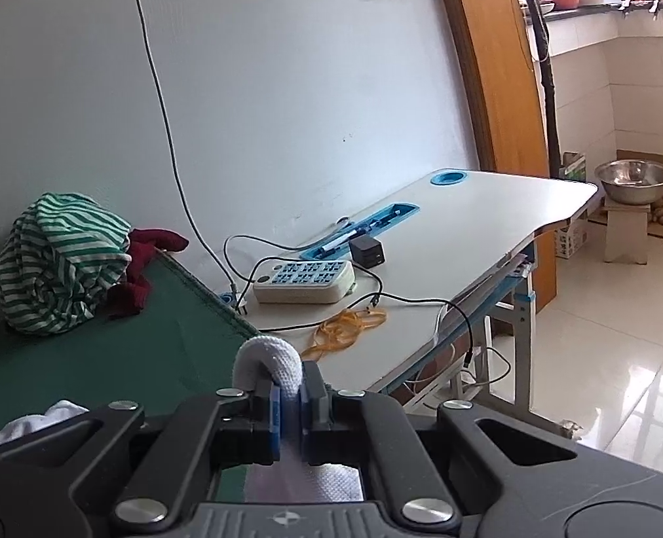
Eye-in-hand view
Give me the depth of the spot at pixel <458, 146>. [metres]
Looks like 1.267 m.
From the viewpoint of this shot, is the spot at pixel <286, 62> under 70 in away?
Yes
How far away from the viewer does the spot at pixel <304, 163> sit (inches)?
That's 40.2 in.
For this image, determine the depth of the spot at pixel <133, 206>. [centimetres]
It's roughly 84.0 cm from the lens.
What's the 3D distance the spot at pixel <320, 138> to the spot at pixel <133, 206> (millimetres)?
I'd say 423 mm.
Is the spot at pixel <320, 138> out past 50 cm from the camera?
Yes
